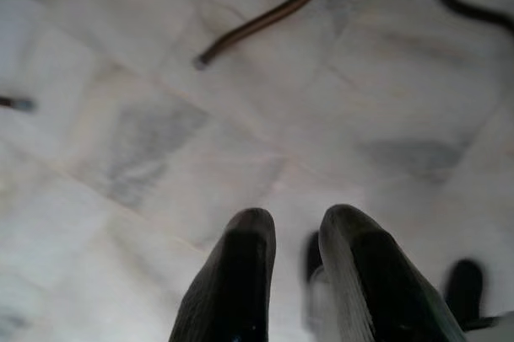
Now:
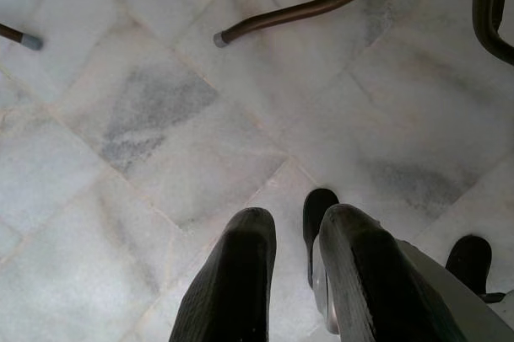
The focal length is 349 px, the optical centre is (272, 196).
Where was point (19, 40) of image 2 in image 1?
[10, 105]
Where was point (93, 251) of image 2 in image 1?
[118, 291]
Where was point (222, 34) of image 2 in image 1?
[200, 57]
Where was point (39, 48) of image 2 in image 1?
[31, 109]
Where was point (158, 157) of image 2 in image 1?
[163, 185]
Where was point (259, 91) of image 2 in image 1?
[246, 102]
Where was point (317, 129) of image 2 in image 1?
[309, 125]
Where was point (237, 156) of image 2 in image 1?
[239, 167]
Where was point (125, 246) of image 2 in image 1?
[149, 279]
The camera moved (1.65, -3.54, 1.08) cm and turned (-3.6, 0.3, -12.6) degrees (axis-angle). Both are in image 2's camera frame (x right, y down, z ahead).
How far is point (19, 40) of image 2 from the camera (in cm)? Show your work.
Match in image 1: (10, 105)
Lens distortion: small
Corrected for the turn = (10, 105) rotated by (3.6, -0.3, 12.6) degrees = (30, 24)
Parallax in y = 24 - 40 = -16 px
Pixels from centre = 24 - 196 = -172 px
Depth = (focal length * move down - pixels from centre * move ahead) / parallax = (349 * (-3.54) - (-172) * 1.08) / (-16) = (-1235.46 - (-185.76)) / (-16) = -1049.7 / (-16) = 65.6 cm
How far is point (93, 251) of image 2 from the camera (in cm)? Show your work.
Match in image 1: (118, 291)
Lens distortion: small
Corrected for the turn = (118, 291) rotated by (3.6, -0.3, 12.6) degrees = (103, 233)
Parallax in y = 233 - 251 = -18 px
Pixels from centre = 233 - 196 = 37 px
Depth = (focal length * move down - pixels from centre * move ahead) / parallax = (349 * (-3.54) - 37 * 1.08) / (-18) = (-1235.46 - 39.96) / (-18) = -1275.42 / (-18) = 70.9 cm
